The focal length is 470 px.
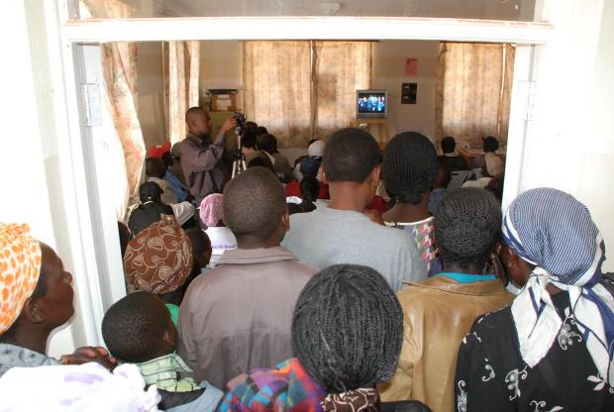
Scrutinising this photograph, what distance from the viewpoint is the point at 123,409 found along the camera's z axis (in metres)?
0.81

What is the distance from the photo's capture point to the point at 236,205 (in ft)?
4.24

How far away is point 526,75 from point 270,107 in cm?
612

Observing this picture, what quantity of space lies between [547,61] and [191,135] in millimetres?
2485

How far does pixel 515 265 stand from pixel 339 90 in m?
6.44

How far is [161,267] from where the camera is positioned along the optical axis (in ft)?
4.99

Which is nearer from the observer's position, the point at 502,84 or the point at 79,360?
the point at 79,360

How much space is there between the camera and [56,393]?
2.52 feet

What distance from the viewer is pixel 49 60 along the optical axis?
1.27m

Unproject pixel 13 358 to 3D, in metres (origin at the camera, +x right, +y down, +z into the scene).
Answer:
(-0.57, 0.30, 0.92)

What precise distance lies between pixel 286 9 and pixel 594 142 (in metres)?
0.96

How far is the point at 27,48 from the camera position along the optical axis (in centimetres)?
120

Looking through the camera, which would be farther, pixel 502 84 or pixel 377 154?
pixel 502 84

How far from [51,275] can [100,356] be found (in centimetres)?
24

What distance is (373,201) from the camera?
8.58 feet

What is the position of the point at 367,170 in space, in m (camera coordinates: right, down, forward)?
(0.20, -0.12, 1.57)

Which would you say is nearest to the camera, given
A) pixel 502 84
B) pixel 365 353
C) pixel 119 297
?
pixel 365 353

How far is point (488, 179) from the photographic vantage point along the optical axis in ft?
11.4

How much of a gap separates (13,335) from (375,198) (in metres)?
2.03

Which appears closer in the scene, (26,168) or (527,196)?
(527,196)

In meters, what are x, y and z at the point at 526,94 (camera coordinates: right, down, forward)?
(0.64, -0.33, 1.39)

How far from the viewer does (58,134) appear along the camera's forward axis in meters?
1.32

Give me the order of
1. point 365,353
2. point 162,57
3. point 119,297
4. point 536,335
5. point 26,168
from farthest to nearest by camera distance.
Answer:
1. point 162,57
2. point 119,297
3. point 26,168
4. point 536,335
5. point 365,353
